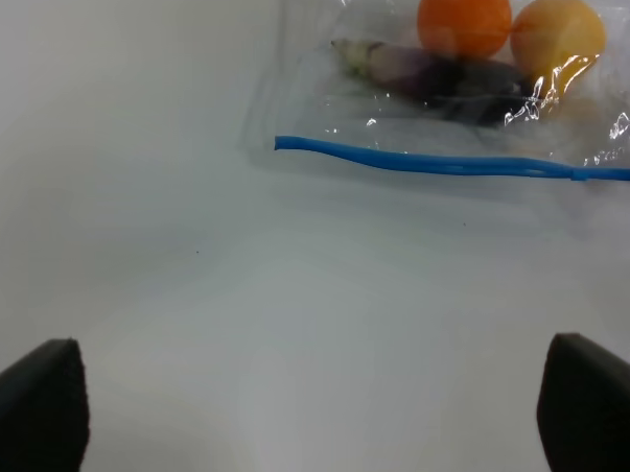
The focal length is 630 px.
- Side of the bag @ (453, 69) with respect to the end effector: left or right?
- For the bag @ (453, 69), it's right.
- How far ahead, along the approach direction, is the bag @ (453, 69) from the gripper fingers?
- 40.9 cm more.
